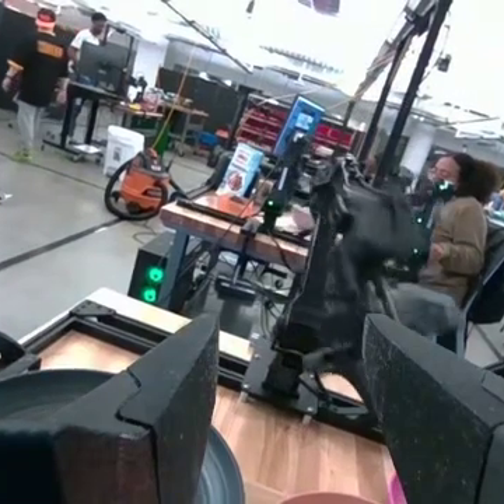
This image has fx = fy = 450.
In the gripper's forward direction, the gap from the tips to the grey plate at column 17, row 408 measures 17.0 centimetres.
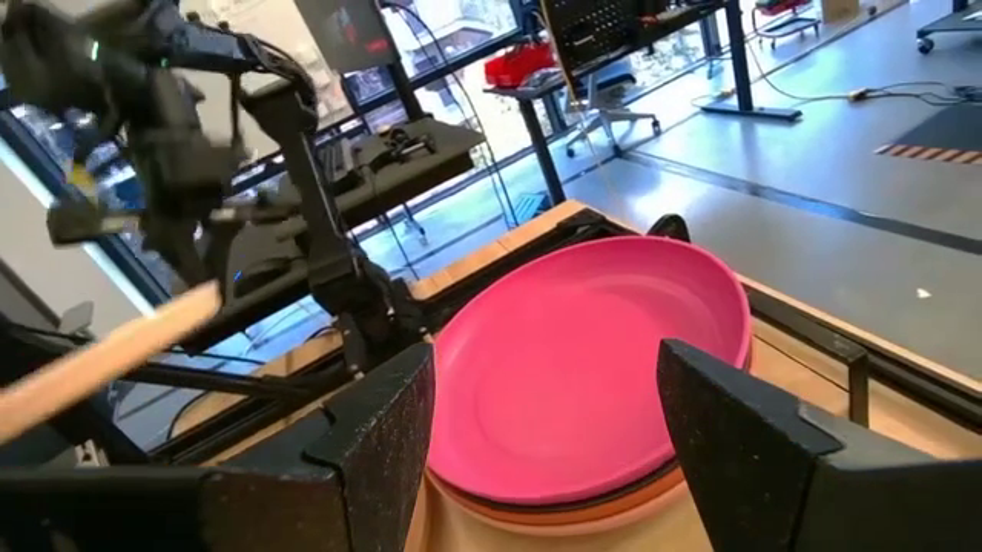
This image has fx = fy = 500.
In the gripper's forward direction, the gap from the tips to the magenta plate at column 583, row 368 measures 16.1 centimetres.
